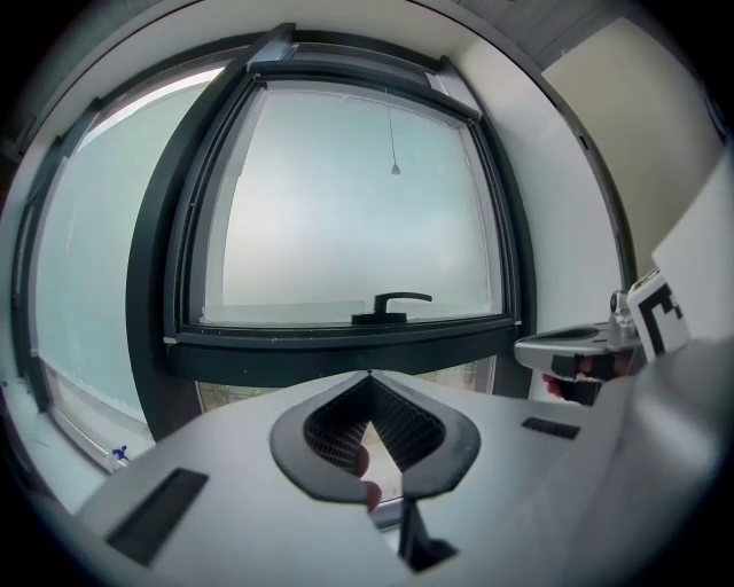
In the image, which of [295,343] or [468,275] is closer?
[295,343]

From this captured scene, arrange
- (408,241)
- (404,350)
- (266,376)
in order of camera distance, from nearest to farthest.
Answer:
(266,376)
(404,350)
(408,241)

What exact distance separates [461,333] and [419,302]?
12.3 cm

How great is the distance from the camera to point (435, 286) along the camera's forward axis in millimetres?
428

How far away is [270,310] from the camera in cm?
32.5

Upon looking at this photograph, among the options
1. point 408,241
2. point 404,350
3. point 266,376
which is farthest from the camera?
point 408,241

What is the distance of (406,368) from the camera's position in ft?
1.079

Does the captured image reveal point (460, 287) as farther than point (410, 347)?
Yes

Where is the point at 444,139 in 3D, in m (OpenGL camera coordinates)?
(0.285, 0.571, -0.492)

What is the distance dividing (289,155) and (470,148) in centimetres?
63.7

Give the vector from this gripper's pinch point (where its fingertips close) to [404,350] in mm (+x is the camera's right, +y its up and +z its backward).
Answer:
(63, -62, -218)

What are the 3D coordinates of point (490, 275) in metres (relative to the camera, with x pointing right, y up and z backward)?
(0.385, 0.051, -0.480)

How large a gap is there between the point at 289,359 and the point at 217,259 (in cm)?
26.4

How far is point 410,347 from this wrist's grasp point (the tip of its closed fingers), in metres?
0.242

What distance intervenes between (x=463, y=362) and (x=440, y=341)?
9.9 cm

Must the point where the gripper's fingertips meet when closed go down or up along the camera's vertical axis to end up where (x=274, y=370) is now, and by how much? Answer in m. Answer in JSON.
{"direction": "down", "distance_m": 0.085}

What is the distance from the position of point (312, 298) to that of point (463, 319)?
0.358 m

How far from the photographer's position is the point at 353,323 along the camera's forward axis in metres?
0.334

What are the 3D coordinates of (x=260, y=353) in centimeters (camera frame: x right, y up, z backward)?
(-18.4, -10.6, -26.0)

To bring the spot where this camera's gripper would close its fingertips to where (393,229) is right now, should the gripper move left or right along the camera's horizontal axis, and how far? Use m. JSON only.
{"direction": "right", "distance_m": 0.055}

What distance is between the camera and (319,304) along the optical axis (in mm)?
351

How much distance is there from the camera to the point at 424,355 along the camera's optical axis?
0.341 m

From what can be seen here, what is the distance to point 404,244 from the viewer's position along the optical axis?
0.412m

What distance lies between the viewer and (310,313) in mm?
346

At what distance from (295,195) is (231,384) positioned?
16.16 inches

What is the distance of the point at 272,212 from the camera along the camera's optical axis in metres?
0.334

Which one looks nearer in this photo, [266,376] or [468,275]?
[266,376]
